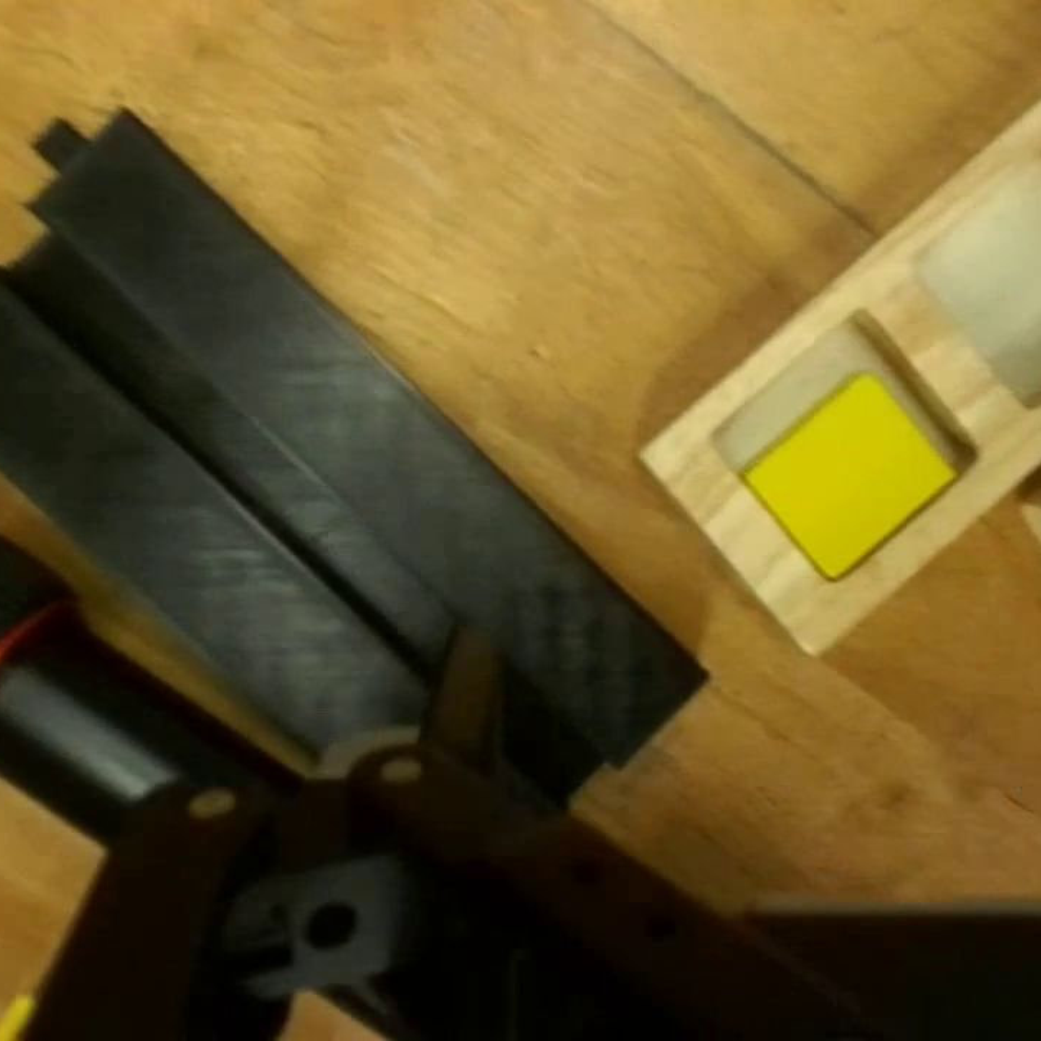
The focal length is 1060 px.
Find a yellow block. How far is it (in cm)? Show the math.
Position in the image: (849, 474)
Opposite edges: (785, 529), (911, 421)
Apparent span = sqrt((911 - 785)**2 + (529 - 421)**2) = 166 px
True span ~ 3.2 cm
Distance = focal length * true span / apparent span = 1060 * 3.2 / 166 = 20.4 cm
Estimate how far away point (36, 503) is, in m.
0.195
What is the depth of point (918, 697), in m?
0.227
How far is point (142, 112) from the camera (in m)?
0.206
